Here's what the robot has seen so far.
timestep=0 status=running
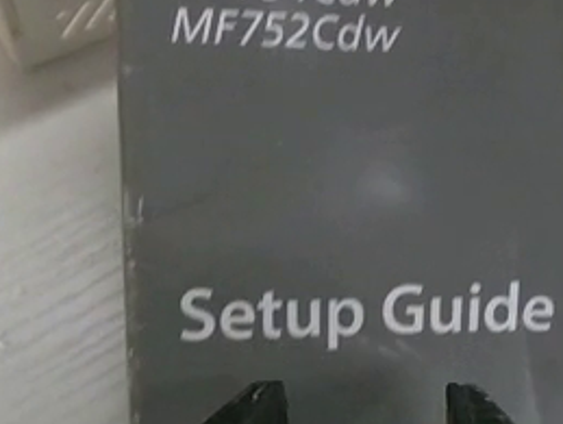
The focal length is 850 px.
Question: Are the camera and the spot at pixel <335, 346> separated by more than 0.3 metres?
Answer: no

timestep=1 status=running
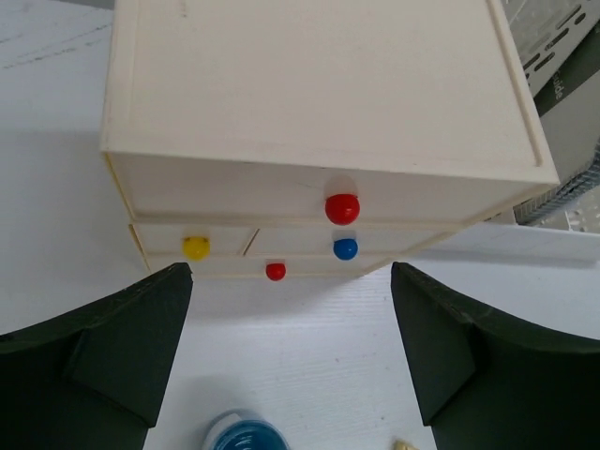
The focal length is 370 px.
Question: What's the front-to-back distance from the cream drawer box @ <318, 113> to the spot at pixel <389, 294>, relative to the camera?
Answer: 0.249 metres

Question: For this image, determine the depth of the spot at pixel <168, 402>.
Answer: 0.319 metres

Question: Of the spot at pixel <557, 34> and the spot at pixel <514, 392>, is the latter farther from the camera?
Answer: no

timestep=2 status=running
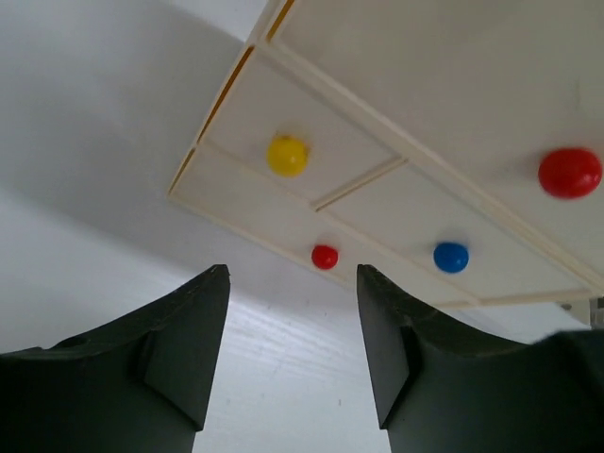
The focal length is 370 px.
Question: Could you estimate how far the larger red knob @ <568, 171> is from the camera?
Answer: 0.127 metres

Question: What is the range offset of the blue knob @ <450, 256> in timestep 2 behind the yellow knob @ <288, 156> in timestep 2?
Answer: 0.041 metres

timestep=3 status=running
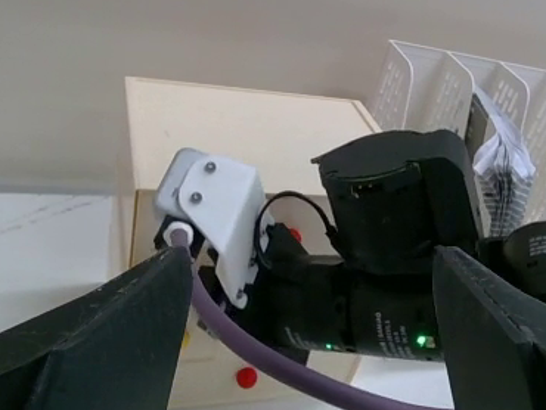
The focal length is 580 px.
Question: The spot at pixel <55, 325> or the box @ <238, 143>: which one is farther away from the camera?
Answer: the box @ <238, 143>

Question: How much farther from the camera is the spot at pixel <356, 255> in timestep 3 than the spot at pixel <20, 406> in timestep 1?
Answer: 0.219 metres

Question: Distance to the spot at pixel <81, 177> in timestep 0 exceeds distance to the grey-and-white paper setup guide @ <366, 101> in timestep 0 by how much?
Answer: 0.077 metres

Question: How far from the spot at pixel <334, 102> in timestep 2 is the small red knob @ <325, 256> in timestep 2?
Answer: 0.137 metres

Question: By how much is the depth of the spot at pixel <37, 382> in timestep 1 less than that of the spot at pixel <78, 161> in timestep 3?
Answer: 0.697 metres

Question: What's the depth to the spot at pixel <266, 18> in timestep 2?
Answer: 0.120 metres

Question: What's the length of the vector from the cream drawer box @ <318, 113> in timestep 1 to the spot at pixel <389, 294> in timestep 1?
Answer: 0.294 metres

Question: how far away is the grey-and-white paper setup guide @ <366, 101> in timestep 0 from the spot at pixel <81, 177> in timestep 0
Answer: 0.101 metres

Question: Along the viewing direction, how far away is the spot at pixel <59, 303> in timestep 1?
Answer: 0.320 metres

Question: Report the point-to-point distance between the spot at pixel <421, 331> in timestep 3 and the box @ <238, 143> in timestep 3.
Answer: 0.230 metres

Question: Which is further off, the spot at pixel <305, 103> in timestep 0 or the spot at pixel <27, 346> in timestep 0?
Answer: the spot at pixel <27, 346> in timestep 0

